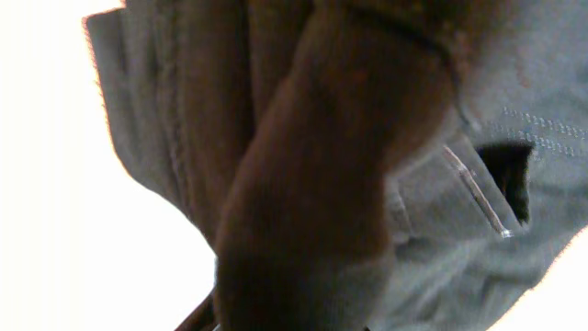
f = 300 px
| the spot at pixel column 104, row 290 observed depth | 32.0 centimetres |
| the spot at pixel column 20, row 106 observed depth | 27.6 centimetres |
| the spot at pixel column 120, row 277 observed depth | 31.2 centimetres |
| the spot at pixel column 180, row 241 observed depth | 29.0 centimetres |
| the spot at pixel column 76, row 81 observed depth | 26.3 centimetres |
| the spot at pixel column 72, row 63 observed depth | 25.9 centimetres |
